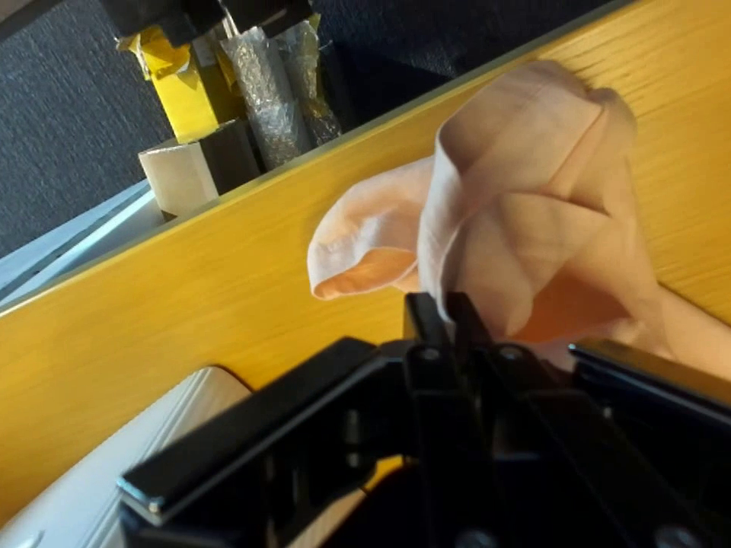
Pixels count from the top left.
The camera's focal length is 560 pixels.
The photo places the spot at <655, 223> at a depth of 275 millimetres.
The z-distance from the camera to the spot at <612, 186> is 224 millimetres.
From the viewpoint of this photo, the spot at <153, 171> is 655 millimetres away.
